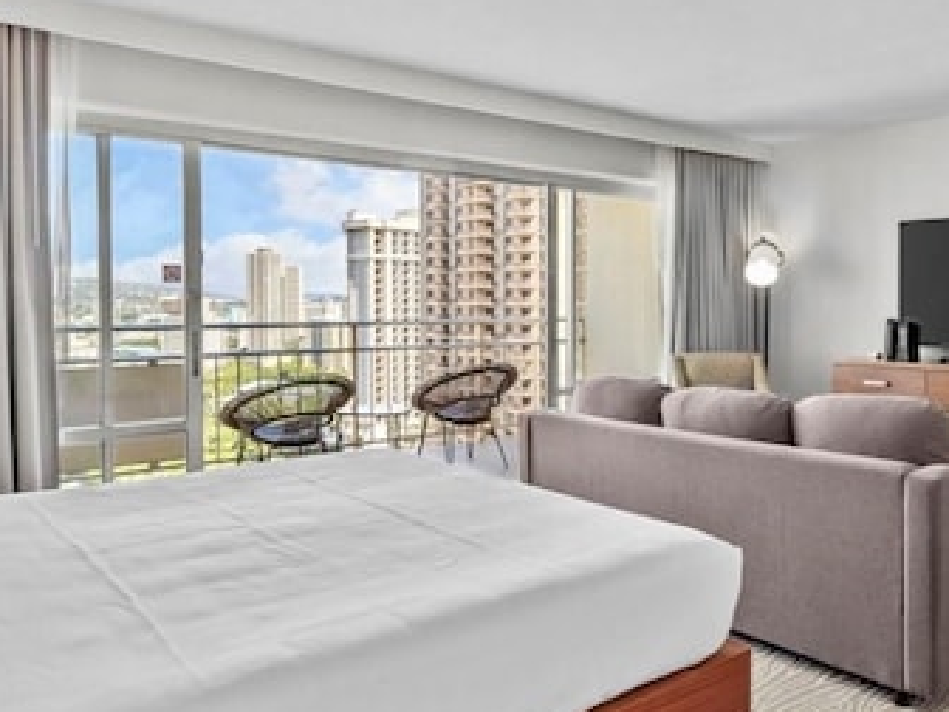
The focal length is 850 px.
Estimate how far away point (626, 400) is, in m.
3.359
